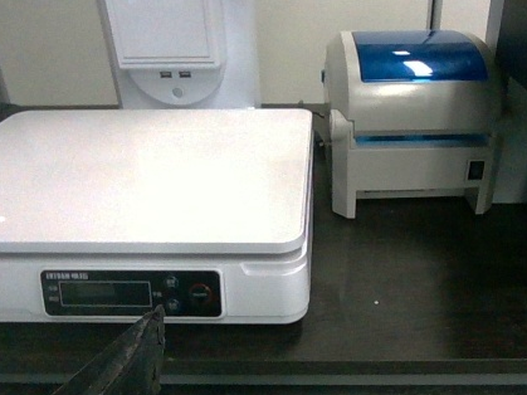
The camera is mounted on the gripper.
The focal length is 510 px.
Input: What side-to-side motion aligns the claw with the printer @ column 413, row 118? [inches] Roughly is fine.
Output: right 3 inches
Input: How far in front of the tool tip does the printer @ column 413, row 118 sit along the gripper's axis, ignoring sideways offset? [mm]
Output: 397 millimeters
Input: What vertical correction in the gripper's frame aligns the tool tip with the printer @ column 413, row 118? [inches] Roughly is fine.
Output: down 4 inches
